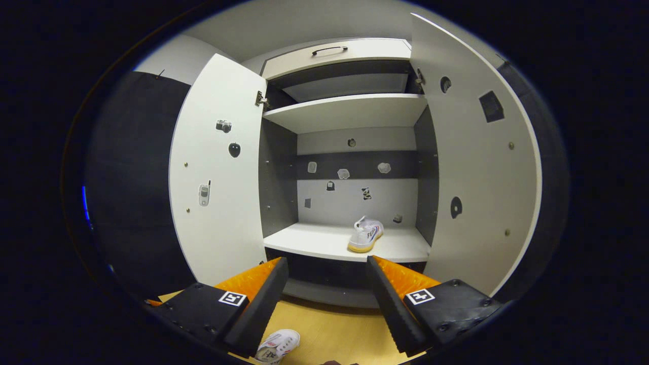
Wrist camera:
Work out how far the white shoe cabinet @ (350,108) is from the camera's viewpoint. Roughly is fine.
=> 42 cm
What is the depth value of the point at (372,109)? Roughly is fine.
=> 42 cm
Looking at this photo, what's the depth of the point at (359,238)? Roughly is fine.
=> 39 cm
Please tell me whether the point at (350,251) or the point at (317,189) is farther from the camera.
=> the point at (317,189)
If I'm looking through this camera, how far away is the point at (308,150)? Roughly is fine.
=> 68 cm
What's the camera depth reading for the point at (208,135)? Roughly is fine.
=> 26 cm
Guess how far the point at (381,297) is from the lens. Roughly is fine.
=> 8 cm
